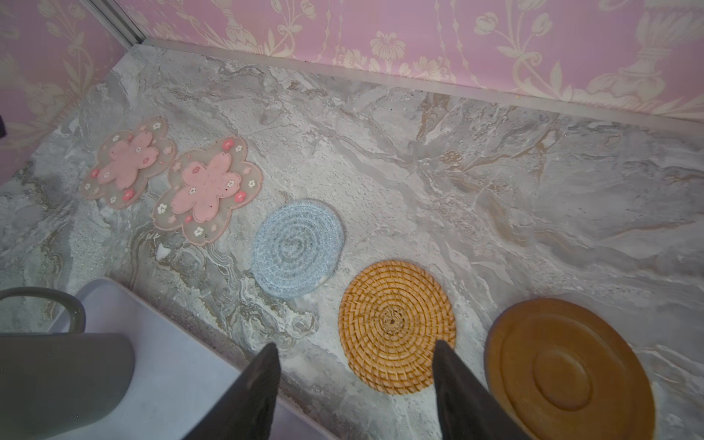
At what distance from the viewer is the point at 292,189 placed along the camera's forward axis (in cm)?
31.3

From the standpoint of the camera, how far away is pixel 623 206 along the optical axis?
239 mm

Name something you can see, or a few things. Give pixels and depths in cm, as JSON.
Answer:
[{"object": "wooden coaster", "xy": [567, 369], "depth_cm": 19.7}, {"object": "rattan coaster", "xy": [396, 327], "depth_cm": 22.9}, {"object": "flower coaster", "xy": [129, 163], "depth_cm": 38.0}, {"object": "blue woven coaster", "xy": [297, 248], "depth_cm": 27.4}]

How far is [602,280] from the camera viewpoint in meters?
0.22

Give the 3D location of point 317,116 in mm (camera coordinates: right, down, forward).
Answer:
(-52, -131, 352)

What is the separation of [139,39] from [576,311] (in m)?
0.88

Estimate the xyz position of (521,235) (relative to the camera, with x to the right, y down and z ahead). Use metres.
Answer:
(0.165, 0.019, 0.245)

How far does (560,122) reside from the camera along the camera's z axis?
28.3 cm

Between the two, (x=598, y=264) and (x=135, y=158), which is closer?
(x=598, y=264)

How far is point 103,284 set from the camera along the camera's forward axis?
29.9 centimetres

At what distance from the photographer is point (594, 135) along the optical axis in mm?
270

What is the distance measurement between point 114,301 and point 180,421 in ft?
0.52

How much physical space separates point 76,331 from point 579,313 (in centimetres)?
46.9

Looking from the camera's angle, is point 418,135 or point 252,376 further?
point 418,135

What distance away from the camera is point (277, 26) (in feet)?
1.29

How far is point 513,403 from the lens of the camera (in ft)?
0.63

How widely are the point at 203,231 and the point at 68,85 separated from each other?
1.670 ft

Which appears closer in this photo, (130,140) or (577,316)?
(577,316)
